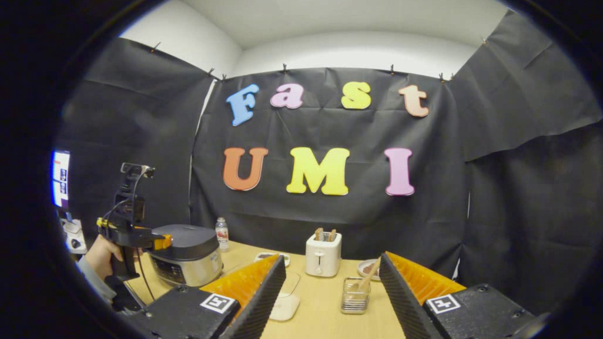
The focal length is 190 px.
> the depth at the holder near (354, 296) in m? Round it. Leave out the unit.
0.4
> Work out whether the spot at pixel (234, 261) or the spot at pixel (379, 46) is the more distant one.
spot at pixel (379, 46)
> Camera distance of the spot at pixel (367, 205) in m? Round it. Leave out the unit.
1.0
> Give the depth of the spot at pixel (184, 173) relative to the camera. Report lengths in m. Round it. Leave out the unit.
1.3
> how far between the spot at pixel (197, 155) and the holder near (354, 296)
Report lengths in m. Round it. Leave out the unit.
1.4
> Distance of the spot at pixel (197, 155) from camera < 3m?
yes
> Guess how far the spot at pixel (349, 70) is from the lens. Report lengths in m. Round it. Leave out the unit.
1.2
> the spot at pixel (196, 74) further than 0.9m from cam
yes
